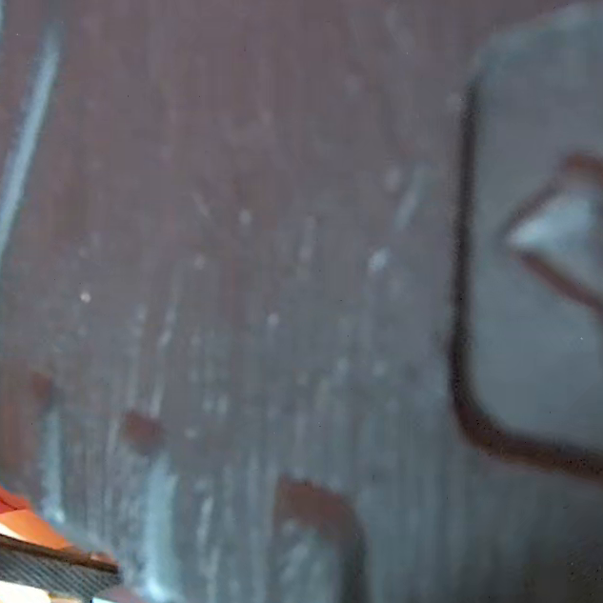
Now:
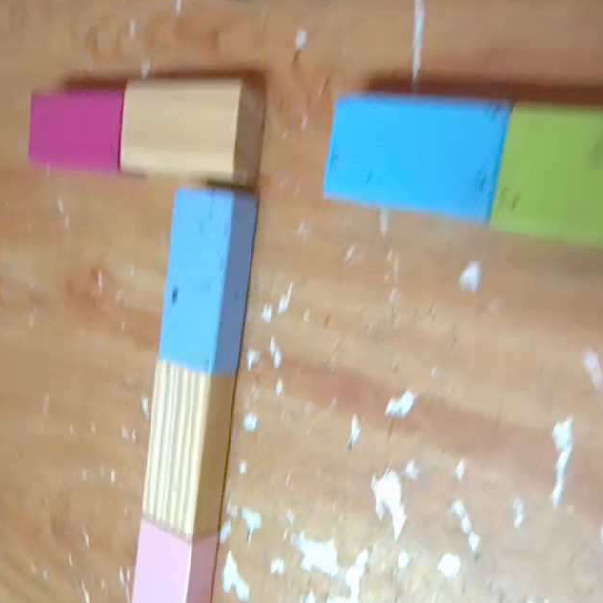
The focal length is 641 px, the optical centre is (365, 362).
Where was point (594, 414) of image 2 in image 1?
out of view
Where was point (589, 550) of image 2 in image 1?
out of view
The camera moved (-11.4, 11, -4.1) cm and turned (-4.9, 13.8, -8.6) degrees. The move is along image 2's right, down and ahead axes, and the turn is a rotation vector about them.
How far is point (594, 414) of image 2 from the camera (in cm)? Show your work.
Same point in image 1: out of view, so can't triangulate
Depth ≈ 18.0 cm
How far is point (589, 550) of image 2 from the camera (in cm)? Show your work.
Same point in image 1: out of view, so can't triangulate
Depth ≈ 18.1 cm
